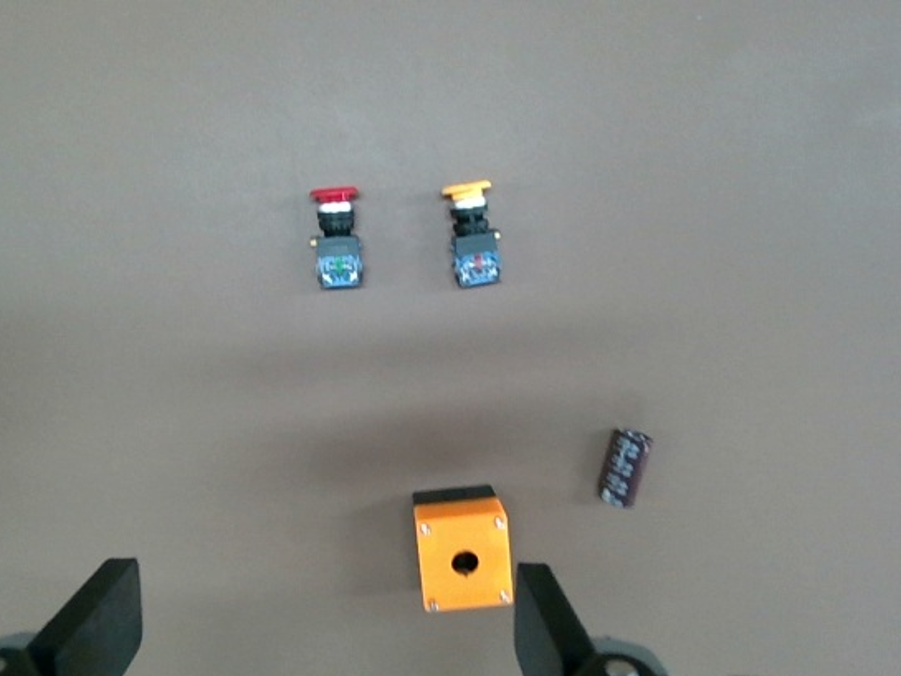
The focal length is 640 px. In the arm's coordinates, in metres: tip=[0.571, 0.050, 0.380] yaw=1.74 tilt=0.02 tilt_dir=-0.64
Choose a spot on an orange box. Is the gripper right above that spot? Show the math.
Orange box: pixel (462, 521)
Going straight down, the gripper lands at: (365, 358)
Gap right in the image: about 0.076 m
Gap up in the image: about -0.121 m
Image right, in the arm's axes = (cos(yaw), sin(yaw)) = (cos(1.74), sin(1.74)) = (-0.168, 0.986)
Image up, in the arm's axes = (-sin(yaw), cos(yaw)) = (-0.986, -0.168)
Move = gap right * image right + gap up * image up = 0.076 * (-0.168, 0.986) + (-0.121) * (-0.986, -0.168) = (0.107, 0.095) m
Goal = tip + move = (0.571, 0.050) + (0.107, 0.095) = (0.678, 0.145) m
Distance to move = sqrt(0.107^2 + 0.095^2) = 0.143 m
Lined up (within 0.02 m)? 0.143 >= 0.02, so no
